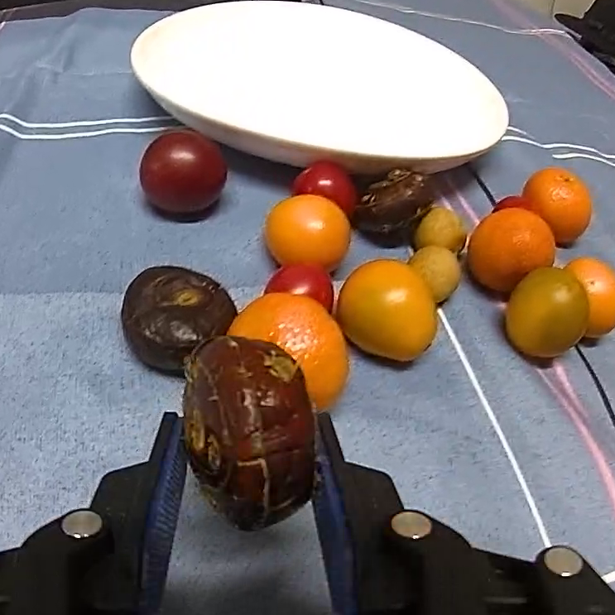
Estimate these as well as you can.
depth from camera, the dark brown wrinkled fruit near (249,422) vs the white plate near (285,82): closer
Toward the white plate near (285,82), the dark brown wrinkled fruit near (249,422) must move in the image in this vertical direction: up.
